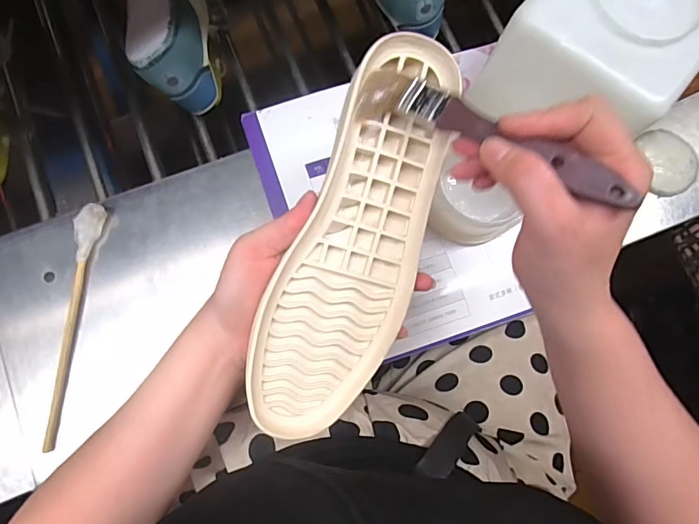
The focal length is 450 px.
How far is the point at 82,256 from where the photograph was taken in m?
0.42

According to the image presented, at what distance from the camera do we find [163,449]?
0.30m

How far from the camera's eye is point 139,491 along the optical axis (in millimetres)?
292

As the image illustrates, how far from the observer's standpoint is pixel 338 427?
1.203 feet

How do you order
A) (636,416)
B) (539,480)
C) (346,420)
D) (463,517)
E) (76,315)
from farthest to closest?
(539,480) → (76,315) → (346,420) → (636,416) → (463,517)

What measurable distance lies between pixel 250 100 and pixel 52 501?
427 mm

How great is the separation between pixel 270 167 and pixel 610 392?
1.135ft

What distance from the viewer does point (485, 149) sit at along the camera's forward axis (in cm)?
25.7

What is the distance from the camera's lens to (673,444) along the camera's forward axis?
0.28 meters

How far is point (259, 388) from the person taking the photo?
30.7 cm

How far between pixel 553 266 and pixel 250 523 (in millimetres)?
200

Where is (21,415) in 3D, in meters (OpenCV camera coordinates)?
(-0.298, 0.139, 0.394)

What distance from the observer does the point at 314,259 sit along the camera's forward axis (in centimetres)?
30.9

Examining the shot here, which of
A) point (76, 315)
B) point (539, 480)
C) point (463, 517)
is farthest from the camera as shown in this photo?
point (539, 480)

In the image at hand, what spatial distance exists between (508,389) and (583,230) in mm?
337

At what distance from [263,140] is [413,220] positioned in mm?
222

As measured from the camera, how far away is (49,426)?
0.39 m

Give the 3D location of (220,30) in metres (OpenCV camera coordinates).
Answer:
(-0.153, -0.273, 0.523)

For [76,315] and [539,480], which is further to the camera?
[539,480]

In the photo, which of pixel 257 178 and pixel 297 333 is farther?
pixel 257 178

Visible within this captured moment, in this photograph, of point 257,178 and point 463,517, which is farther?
point 257,178

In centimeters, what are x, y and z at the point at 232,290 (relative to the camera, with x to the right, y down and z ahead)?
(-7.9, 1.9, 29.8)

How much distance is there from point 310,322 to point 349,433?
10.9 cm
